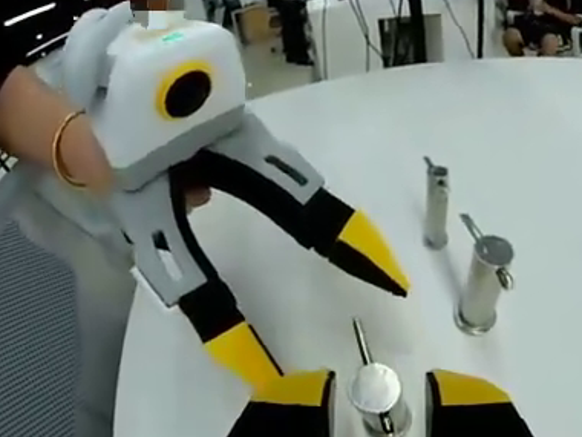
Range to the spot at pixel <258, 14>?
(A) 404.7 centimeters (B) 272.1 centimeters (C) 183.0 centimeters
(A) 404.7 centimeters
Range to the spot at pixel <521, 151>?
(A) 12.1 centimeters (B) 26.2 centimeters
(B) 26.2 centimeters
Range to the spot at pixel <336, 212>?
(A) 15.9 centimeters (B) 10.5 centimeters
(A) 15.9 centimeters
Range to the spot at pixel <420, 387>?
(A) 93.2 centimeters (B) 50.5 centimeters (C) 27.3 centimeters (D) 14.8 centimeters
(D) 14.8 centimeters
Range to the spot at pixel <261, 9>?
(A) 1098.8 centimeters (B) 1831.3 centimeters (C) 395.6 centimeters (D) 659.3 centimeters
(C) 395.6 centimeters
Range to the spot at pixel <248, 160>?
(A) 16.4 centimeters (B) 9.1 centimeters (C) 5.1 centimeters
(A) 16.4 centimeters
